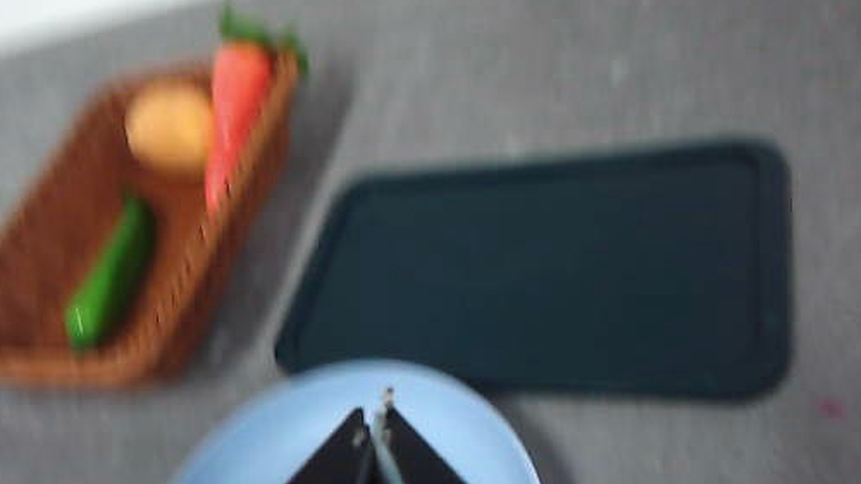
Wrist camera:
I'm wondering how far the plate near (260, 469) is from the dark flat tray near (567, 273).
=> ~19.5cm
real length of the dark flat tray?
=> ~27.2cm
